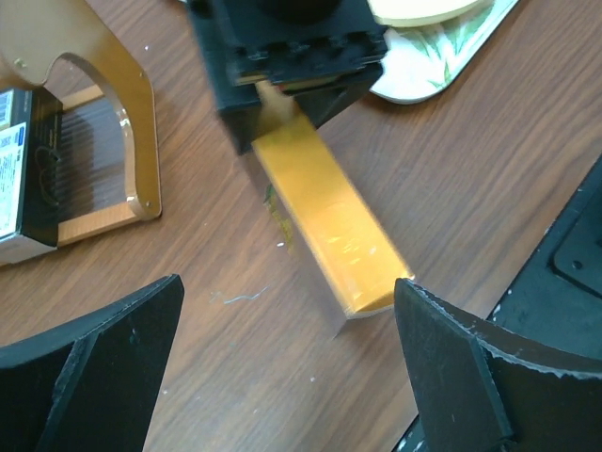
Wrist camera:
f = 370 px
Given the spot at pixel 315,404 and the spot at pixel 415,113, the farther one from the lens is the spot at pixel 415,113.
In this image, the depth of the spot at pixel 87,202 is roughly 14.8 inches.
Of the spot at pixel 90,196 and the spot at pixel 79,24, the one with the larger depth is the spot at pixel 90,196.
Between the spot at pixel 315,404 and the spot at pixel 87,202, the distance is 11.8 inches.
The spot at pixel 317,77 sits 6.6 inches from the camera.
